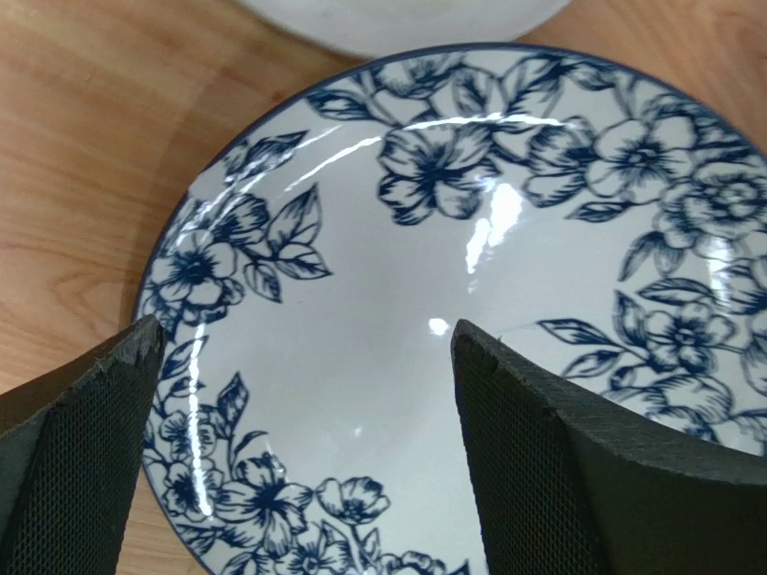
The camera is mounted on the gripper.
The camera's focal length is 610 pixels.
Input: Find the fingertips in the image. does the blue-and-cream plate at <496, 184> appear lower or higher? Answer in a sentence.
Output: The blue-and-cream plate at <496, 184> is higher in the image.
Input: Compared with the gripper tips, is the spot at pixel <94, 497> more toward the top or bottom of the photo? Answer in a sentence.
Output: The spot at pixel <94, 497> is closer to the bottom edge than the gripper tips.
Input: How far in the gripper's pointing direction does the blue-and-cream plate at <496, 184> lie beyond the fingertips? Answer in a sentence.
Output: Counting only the direction the gripper points, the blue-and-cream plate at <496, 184> is ahead of the jaw tips by 5.1 cm.
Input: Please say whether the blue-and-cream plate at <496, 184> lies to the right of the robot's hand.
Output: Yes.
